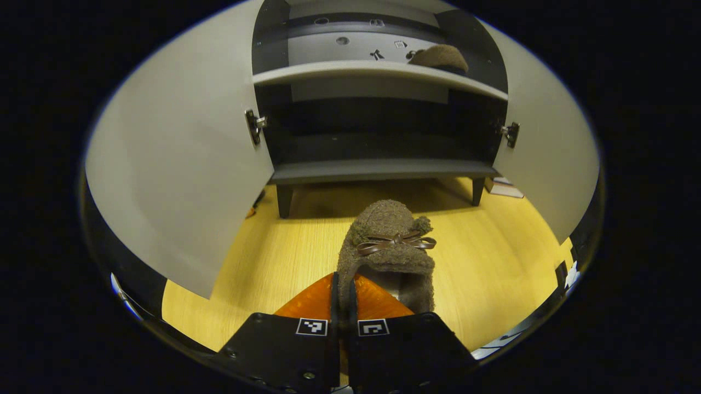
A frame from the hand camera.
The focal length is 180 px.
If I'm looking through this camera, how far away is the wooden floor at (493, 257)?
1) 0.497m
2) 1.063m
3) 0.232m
3
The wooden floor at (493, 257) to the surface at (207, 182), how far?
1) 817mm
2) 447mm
2
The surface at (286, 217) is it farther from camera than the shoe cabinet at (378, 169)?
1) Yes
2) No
1
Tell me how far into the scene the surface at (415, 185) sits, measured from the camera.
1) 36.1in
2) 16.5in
2
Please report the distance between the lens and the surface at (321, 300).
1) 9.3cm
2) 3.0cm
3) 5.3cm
1
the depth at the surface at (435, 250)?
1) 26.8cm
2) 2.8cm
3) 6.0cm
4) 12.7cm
1
